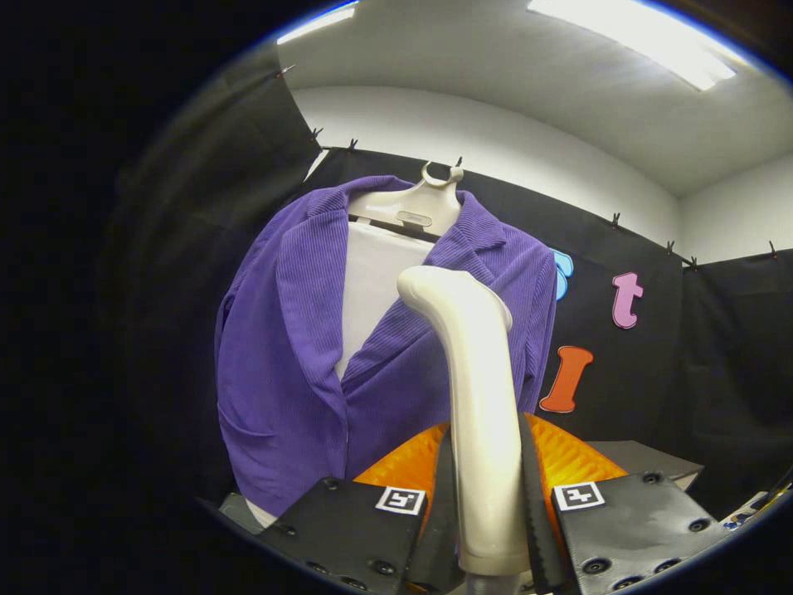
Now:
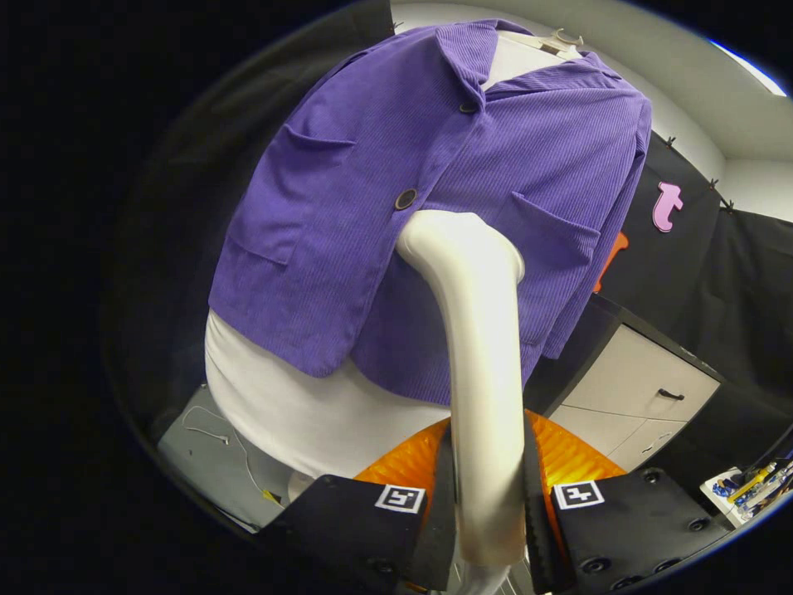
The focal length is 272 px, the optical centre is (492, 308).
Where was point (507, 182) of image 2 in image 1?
hidden
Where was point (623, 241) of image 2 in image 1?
[587, 356]
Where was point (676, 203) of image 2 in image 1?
[635, 292]
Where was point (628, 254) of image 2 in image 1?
[595, 367]
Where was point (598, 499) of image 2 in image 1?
on the gripper
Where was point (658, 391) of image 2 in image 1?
hidden
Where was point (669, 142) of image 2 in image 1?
[615, 221]
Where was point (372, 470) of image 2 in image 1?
on the gripper
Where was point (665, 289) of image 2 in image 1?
[644, 382]
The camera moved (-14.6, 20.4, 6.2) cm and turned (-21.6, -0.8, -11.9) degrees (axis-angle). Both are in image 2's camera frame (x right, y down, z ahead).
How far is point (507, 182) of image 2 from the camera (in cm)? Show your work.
Same point in image 1: hidden, so can't triangulate
Depth ≈ 21.3 cm
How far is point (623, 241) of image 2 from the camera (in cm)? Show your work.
Same point in image 1: (587, 356)
Lens distortion: too large to triangulate
Depth ≈ 96.4 cm
